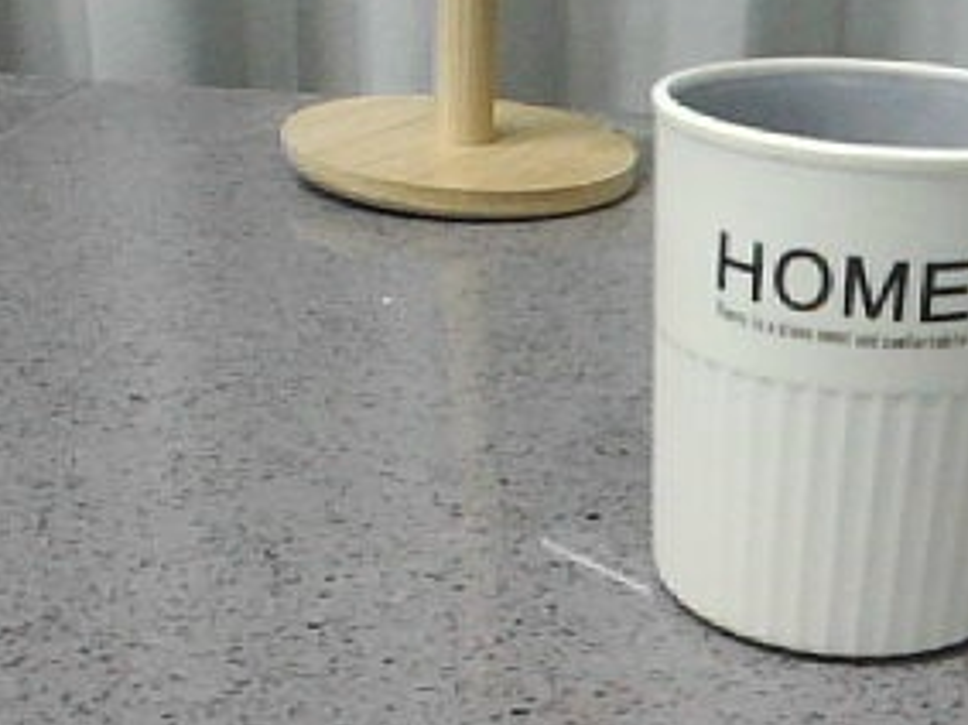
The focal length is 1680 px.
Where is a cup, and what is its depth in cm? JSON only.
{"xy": [867, 227], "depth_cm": 27.9}
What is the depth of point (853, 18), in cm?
77.4
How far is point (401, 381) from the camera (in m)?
0.432
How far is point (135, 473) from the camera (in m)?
0.372
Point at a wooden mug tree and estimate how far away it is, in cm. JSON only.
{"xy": [456, 152], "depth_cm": 59.9}
